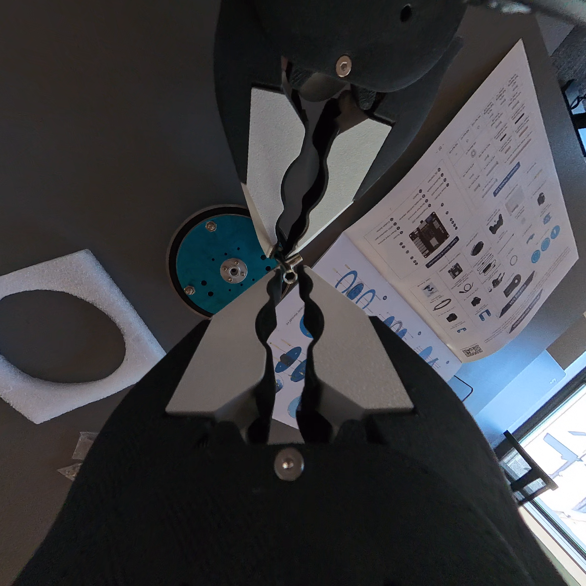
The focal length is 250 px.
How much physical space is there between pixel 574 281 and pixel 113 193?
1.805ft

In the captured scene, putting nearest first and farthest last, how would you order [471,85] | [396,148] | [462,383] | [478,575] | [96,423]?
[478,575] < [396,148] < [471,85] < [96,423] < [462,383]

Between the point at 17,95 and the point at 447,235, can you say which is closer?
the point at 17,95

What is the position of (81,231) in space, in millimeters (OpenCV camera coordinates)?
(-150, -44, 175)

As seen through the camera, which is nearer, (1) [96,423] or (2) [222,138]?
(2) [222,138]

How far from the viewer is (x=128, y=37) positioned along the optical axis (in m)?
0.14

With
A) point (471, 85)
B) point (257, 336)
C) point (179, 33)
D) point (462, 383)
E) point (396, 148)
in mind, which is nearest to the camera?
point (257, 336)

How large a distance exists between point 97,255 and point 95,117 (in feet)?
0.29

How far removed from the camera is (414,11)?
8.1 cm

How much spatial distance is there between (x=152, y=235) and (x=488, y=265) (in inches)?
13.11

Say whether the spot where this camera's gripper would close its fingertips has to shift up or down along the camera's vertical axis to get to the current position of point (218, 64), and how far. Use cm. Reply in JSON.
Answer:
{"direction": "up", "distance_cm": 7.0}

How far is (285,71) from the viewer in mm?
97

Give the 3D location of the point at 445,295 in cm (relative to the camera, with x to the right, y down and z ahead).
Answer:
(17.1, 0.3, 27.5)

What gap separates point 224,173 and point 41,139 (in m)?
0.11

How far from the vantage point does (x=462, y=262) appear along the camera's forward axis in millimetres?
258

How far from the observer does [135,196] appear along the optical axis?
0.17 meters

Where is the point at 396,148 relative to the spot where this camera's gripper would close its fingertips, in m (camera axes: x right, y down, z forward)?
(0.053, -0.058, -0.032)

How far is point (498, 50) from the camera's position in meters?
0.20

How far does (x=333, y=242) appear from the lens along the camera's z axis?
0.23 meters

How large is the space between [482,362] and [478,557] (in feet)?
1.39

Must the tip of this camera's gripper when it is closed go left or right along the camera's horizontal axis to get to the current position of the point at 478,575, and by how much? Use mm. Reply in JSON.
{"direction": "right", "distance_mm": 30}

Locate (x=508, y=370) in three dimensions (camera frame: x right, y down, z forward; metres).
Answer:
(0.347, 0.126, 0.397)

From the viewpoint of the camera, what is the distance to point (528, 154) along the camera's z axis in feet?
0.79

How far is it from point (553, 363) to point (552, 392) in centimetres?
166.8

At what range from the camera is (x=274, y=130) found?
108mm

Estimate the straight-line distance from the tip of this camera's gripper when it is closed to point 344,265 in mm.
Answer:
101

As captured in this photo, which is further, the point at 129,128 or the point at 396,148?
the point at 129,128
